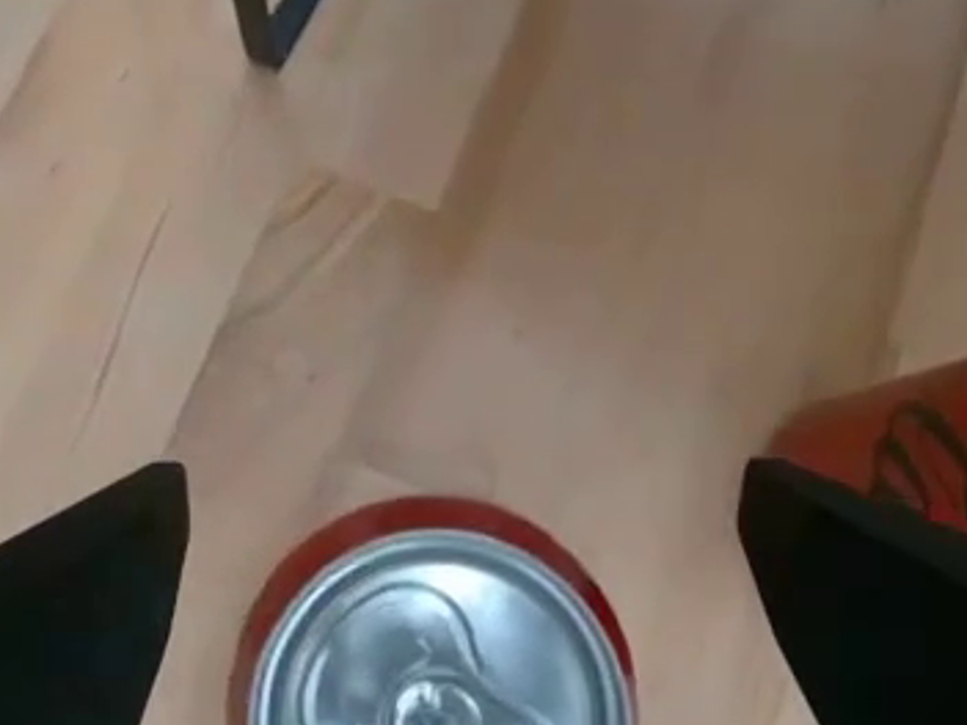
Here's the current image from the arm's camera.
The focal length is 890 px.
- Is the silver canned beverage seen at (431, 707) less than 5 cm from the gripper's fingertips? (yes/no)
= yes
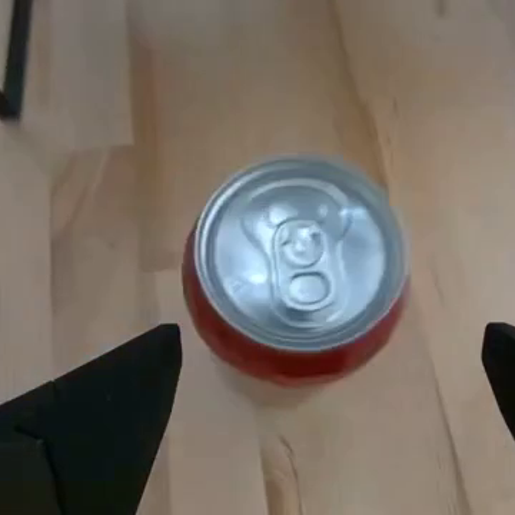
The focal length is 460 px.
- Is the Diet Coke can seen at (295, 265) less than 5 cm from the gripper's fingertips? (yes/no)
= yes
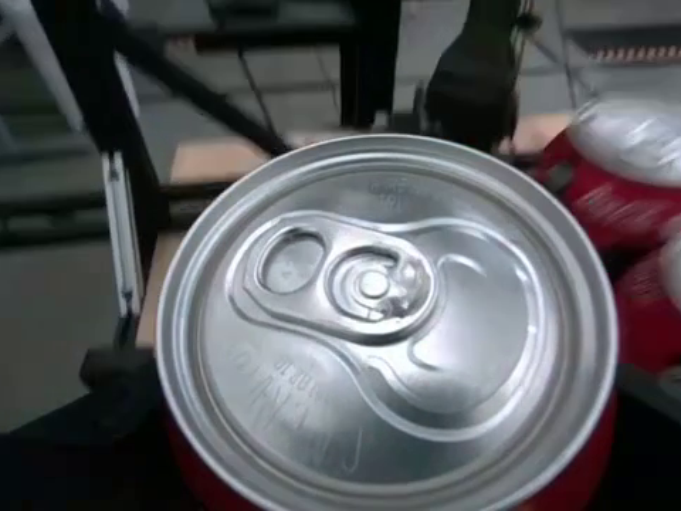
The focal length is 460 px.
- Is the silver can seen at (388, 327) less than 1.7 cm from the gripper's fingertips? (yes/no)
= no
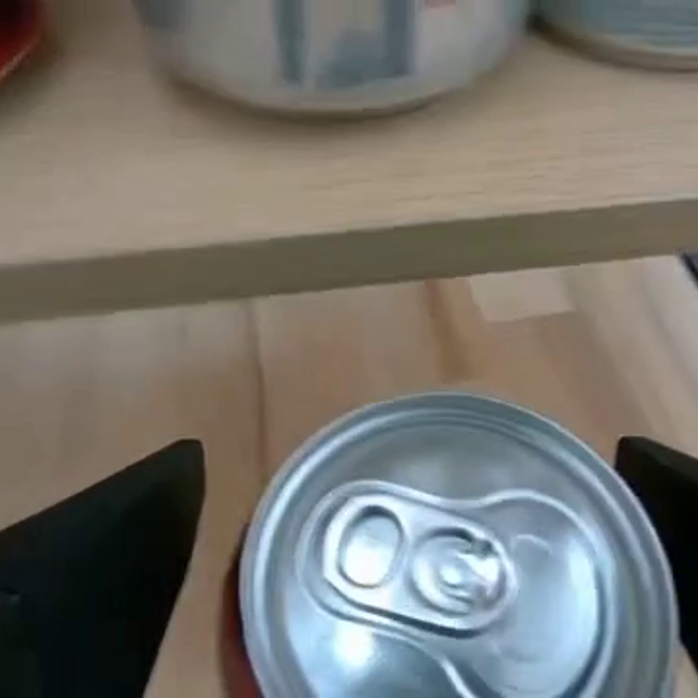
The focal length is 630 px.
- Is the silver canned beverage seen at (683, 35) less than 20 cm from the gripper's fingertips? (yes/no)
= yes
